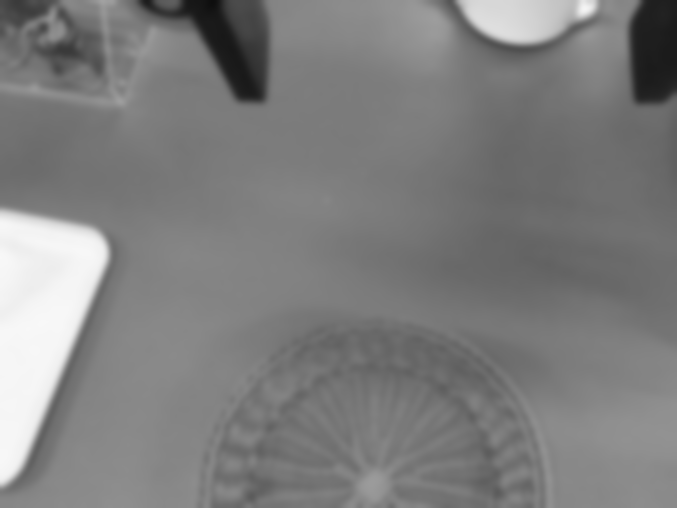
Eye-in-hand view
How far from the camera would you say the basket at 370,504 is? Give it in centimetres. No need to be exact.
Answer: Roughly 53 centimeters.
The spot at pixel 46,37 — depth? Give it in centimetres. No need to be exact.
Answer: Roughly 66 centimeters.
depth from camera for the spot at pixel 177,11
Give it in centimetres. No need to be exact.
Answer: Roughly 11 centimeters.
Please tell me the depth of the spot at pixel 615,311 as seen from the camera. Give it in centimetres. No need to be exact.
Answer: Roughly 59 centimeters.
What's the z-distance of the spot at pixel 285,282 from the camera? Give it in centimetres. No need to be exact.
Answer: Roughly 63 centimeters.
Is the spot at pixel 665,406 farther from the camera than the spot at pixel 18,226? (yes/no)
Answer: No.
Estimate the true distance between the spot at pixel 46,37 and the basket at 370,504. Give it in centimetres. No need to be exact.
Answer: Roughly 55 centimeters.
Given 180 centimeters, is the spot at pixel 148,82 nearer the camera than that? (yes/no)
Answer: Yes.
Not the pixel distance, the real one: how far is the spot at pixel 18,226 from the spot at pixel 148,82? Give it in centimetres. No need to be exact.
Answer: Roughly 22 centimeters.
